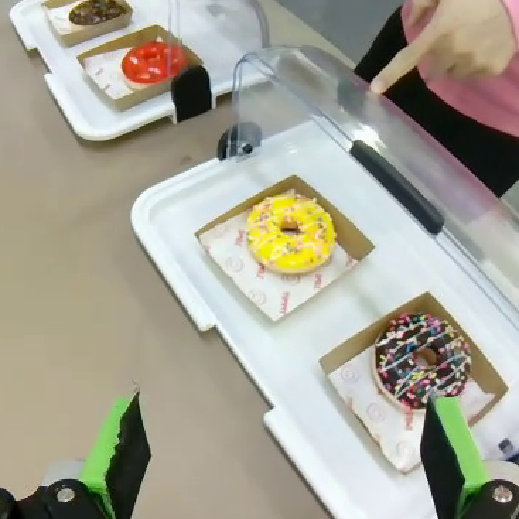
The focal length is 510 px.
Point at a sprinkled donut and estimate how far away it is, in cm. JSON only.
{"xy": [422, 358], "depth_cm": 45.8}
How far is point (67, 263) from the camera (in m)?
0.525
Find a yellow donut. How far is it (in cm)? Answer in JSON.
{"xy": [290, 231], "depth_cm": 54.9}
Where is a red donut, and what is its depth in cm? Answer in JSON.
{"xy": [154, 61], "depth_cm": 66.7}
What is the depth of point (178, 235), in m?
0.546
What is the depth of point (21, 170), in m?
0.590
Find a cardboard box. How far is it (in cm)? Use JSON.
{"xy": [79, 33], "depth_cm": 71.5}
